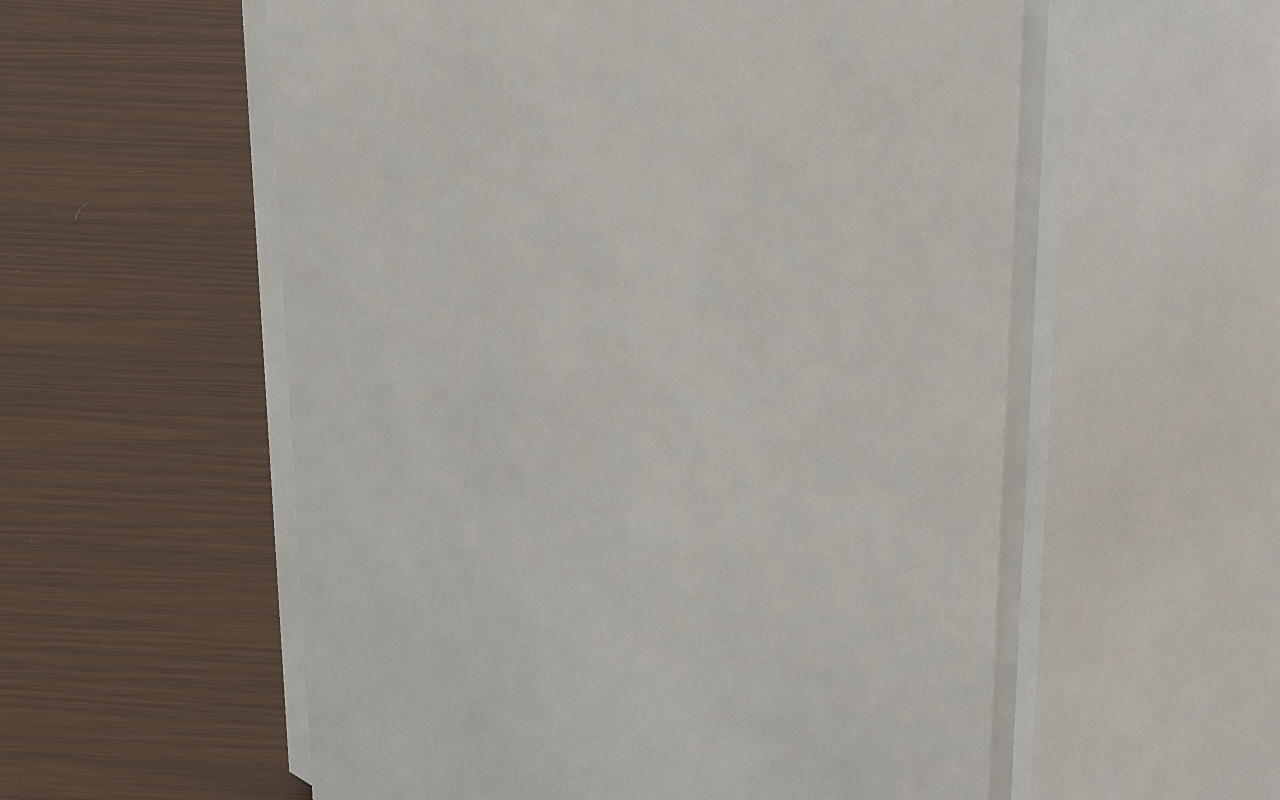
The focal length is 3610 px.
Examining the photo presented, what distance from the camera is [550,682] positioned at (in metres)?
0.572

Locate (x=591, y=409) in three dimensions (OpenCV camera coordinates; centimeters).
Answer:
(-0.7, 0.1, 54.2)

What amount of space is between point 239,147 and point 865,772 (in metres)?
0.428

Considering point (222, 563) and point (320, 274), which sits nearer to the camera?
point (320, 274)

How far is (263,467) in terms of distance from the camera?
761 millimetres

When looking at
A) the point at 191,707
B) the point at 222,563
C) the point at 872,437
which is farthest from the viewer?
the point at 222,563

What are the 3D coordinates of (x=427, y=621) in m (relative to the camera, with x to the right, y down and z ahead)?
(-0.035, 0.036, 0.592)

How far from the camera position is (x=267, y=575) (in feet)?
2.363

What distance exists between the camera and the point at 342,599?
609mm

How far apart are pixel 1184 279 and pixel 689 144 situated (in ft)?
0.234

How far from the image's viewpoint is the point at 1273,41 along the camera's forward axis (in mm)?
486

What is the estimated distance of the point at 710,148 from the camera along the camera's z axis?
0.502m

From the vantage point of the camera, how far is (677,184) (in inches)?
20.08

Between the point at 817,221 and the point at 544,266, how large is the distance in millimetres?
61

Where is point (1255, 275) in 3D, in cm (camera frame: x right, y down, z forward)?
(8.6, -1.7, 50.2)

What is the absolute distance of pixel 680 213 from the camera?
1.679 ft

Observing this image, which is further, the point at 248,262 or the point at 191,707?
the point at 248,262

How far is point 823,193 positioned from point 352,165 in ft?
0.342

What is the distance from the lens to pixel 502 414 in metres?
0.558

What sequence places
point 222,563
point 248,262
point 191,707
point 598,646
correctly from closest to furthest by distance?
point 598,646
point 191,707
point 222,563
point 248,262

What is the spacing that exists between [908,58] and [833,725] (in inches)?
4.23

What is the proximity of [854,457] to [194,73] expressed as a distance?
1.598ft

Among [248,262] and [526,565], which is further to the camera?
[248,262]
